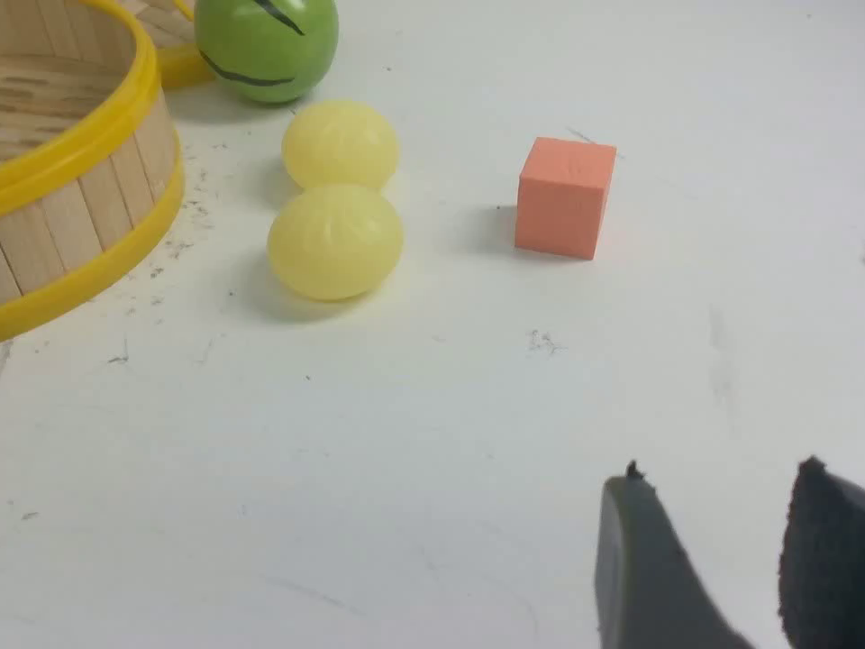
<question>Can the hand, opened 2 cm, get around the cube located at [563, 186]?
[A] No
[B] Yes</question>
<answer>[A] No</answer>
